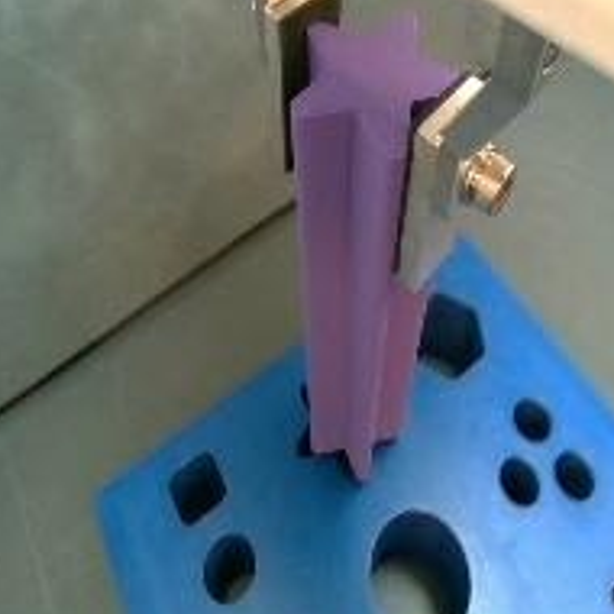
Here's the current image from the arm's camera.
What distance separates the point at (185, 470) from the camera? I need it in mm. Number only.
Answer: 246
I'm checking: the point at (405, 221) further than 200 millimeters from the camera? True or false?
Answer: false
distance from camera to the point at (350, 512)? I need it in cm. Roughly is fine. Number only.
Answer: 23
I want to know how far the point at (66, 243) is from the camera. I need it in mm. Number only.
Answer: 321
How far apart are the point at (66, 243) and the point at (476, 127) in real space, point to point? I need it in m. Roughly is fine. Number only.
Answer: 0.29
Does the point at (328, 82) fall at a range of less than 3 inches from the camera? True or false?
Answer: false
